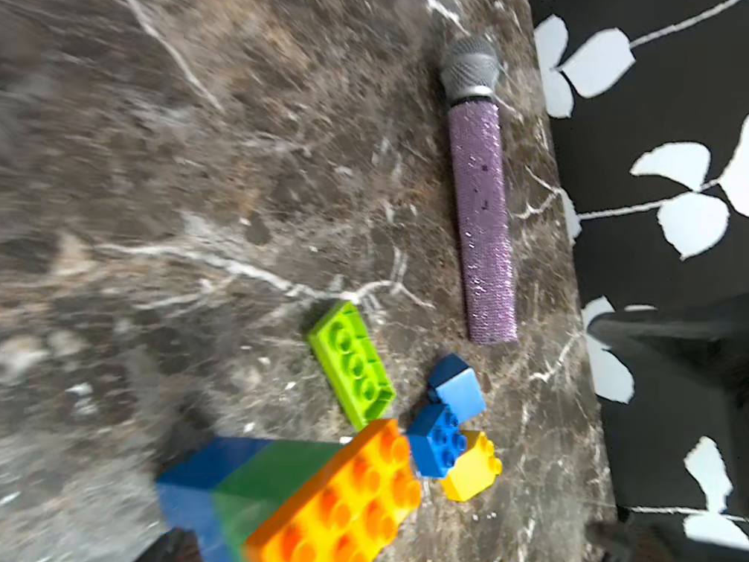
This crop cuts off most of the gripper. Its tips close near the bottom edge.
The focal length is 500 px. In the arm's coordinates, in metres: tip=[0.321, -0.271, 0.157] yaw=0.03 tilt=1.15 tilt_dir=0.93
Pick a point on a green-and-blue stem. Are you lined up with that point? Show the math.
Green-and-blue stem: at (240, 487)
Going straight down, the gripper lands at: (80, 502)
Offset right in the image ≈ 0.028 m
Offset up in the image ≈ 0.005 m
Image right, in the arm's axes = (cos(yaw), sin(yaw)) = (cos(0.03), sin(0.03)) = (1.000, 0.030)
Image up, in the arm's axes = (-sin(yaw), cos(yaw)) = (-0.030, 1.000)
Move = offset right · image right + offset up · image up = 0.028 · (1.000, 0.030) + 0.005 · (-0.030, 1.000) = (0.028, 0.006) m
New position = tip + move = (0.321, -0.271) + (0.028, 0.006) = (0.349, -0.265) m
Length of the move = √(0.028² + 0.006²) = 0.029 m
Lined up (within 0.02 m)? 0.029 ≥ 0.02, so no
